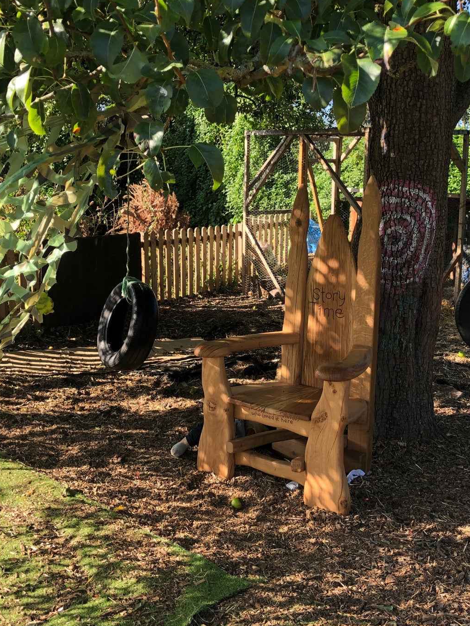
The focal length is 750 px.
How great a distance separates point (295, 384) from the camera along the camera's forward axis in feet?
15.8

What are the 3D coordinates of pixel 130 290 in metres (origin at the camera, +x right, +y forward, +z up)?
(-0.77, 5.52, 0.16)

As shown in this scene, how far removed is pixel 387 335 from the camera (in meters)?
4.75

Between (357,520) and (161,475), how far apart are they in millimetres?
1288

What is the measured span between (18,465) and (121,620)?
199 cm

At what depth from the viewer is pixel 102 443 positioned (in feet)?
17.1

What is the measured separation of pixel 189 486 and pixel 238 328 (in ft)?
15.7

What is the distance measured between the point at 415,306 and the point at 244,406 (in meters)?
1.27

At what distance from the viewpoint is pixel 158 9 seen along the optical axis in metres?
2.26

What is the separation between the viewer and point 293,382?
4.86 metres

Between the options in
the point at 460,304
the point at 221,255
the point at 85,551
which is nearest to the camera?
the point at 85,551

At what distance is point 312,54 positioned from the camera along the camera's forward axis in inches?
94.1

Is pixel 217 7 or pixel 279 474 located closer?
pixel 217 7

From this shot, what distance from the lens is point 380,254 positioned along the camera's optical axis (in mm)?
4422

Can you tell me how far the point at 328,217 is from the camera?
4559 mm

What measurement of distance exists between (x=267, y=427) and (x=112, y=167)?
2713 millimetres

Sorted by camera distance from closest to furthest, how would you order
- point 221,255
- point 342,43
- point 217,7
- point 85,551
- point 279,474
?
1. point 342,43
2. point 217,7
3. point 85,551
4. point 279,474
5. point 221,255

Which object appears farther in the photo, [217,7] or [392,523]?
[392,523]

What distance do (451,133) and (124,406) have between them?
10.6 feet

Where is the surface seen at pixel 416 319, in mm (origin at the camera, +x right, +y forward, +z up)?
(1144, 4740, -40)

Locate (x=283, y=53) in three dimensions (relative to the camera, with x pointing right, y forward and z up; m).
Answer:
(0.15, 2.32, 0.81)

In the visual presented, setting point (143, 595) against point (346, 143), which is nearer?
point (143, 595)

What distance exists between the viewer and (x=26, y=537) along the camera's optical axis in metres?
3.77
